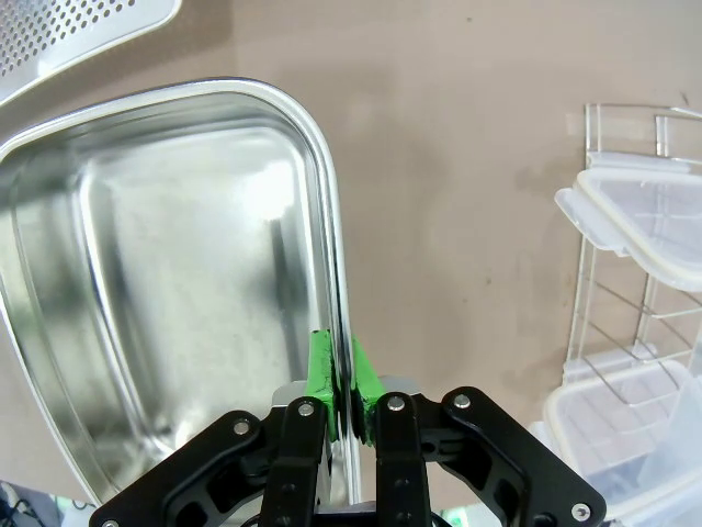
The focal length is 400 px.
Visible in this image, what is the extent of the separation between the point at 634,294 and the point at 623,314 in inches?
0.88

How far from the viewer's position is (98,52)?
240mm

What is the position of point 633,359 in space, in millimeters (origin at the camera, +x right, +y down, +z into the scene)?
(291, 93, 339)

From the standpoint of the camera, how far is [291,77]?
0.867 ft

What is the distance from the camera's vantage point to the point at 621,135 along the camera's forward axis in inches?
10.91

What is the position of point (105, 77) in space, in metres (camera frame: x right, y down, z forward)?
(-0.208, -0.160, 0.257)

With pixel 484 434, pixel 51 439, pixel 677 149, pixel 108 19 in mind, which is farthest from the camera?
pixel 51 439

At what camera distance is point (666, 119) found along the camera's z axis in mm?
272

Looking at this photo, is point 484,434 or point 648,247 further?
point 648,247

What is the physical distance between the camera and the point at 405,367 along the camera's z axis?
1.091 feet

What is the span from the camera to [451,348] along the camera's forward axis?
12.93 inches

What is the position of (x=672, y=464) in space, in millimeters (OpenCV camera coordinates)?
(295, 181, 251)

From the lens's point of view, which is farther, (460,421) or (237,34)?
(237,34)

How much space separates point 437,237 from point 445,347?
96 millimetres

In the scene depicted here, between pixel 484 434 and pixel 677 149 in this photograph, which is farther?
pixel 677 149

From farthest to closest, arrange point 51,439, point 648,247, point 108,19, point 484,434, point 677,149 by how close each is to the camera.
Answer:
point 51,439, point 677,149, point 108,19, point 648,247, point 484,434

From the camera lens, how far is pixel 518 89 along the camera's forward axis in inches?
10.55

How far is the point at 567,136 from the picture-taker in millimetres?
278

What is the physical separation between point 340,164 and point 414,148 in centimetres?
5.5

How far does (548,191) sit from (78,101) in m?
0.404

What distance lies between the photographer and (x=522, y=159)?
0.932 feet

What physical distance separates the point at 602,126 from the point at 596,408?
0.251 metres

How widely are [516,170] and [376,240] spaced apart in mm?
123
